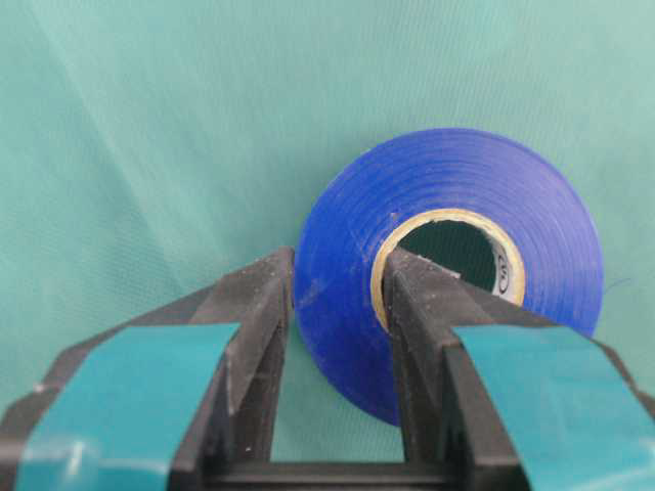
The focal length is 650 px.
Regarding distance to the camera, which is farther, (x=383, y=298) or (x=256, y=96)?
(x=256, y=96)

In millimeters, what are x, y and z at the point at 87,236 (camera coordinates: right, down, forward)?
(-70, 0, 195)

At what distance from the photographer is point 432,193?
149 millimetres

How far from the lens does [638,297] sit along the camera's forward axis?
19.1 cm

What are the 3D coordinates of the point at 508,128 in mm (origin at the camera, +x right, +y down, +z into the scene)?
(53, -31, 190)

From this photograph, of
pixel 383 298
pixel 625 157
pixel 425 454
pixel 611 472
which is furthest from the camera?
pixel 625 157

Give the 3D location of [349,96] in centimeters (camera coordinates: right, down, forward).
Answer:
(0.7, -4.1, 19.1)

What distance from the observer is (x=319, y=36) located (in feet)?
0.62

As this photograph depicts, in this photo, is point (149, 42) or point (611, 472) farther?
point (149, 42)

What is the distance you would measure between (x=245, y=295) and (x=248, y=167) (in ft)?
0.24

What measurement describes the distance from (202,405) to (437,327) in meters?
0.04

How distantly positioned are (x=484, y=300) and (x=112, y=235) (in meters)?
0.12

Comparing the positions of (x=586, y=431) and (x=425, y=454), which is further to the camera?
(x=425, y=454)

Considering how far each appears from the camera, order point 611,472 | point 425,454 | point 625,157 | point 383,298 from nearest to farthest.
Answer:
point 611,472, point 425,454, point 383,298, point 625,157

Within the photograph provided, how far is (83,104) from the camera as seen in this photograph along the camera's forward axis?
19.3 cm

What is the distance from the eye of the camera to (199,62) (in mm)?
192

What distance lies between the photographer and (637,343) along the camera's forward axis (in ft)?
0.63

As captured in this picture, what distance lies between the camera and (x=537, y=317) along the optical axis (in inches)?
4.37

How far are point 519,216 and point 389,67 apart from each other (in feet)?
0.21

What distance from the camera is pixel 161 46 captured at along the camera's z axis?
19.2 cm

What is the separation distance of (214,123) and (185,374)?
0.373 feet

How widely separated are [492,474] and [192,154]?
0.14 meters

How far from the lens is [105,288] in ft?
0.64
